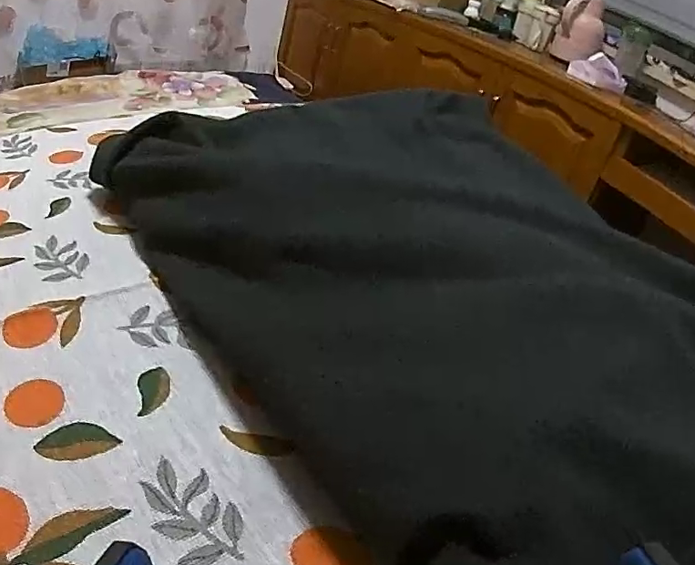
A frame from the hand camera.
- i need the depth for point (608, 399)
Answer in cm. Return JSON.
- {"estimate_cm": 14.7}
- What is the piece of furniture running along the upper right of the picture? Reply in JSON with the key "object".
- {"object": "wooden cabinet"}
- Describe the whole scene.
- A large dark piece of cloth, which looks like a garment, is spread over a bed with a white cover patterned with oranges and leaves. Behind it is a brown wooden cabinet with assorted small items on top. Two dark blue tips, probably part of the gripper, show at the bottom edge.
- Quick one: depth of the black garment located at (444, 328), in cm? Return JSON.
- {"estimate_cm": 16.2}
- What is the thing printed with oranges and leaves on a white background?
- A bed sheet
- What's the camera depth reading for point (649, 258), in cm? Return JSON.
- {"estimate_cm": 20.4}
- How do point (465, 37) and point (224, 57) compare, which is closer to the camera? Return JSON.
- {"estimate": "point (465, 37)"}
